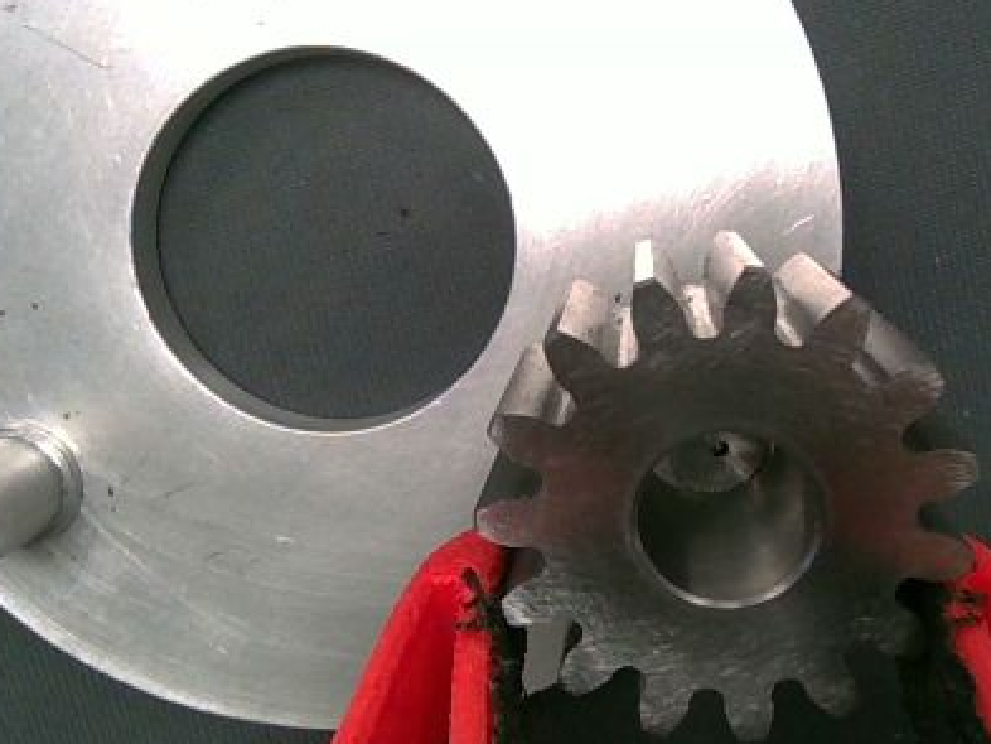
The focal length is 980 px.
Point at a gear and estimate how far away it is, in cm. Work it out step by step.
Location: (722, 518)
Edges: (573, 693), (863, 302)
Apparent span = sqrt((863 - 573)^2 + (693 - 302)^2) = 487 px
Actual span ≈ 4.1 cm
Depth = focal length * actual span / apparent span = 980 * 4.1 / 487 = 8.3 cm
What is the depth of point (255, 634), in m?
0.133
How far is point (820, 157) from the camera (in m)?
0.128
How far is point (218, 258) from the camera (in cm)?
13.2
